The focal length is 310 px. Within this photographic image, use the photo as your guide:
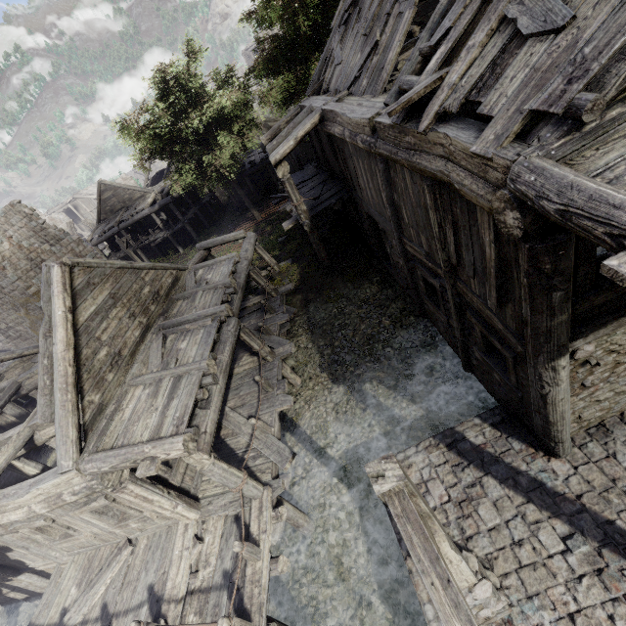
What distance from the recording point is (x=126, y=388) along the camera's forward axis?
27.1 ft

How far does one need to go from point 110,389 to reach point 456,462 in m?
8.68

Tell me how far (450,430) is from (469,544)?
2.21 meters

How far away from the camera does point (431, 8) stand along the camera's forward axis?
526 inches

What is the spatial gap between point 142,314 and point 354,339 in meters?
7.45

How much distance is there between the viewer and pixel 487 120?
23.8 ft

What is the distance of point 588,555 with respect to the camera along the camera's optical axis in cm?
509

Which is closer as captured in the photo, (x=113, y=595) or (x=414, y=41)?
(x=113, y=595)

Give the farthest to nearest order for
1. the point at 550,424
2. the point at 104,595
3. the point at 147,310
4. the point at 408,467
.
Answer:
the point at 147,310 → the point at 104,595 → the point at 408,467 → the point at 550,424

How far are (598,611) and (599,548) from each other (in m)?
0.86

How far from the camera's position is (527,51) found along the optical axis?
3658 mm

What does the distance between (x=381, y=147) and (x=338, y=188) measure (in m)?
6.37

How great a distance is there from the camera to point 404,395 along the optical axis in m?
9.87

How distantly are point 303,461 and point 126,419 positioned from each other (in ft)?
17.7

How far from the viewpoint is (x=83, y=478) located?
6754mm

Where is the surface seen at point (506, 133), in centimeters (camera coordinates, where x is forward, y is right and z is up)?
(359, 222, 206)

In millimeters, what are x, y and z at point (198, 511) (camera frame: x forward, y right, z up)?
(8031, -2949, -5082)

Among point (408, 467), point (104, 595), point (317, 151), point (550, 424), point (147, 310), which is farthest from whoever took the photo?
point (317, 151)

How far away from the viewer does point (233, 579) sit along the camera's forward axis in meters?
6.66

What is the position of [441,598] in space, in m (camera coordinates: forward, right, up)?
(2.07, 0.85, -1.89)

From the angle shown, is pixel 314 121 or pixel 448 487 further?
pixel 314 121

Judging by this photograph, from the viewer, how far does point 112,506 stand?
744cm
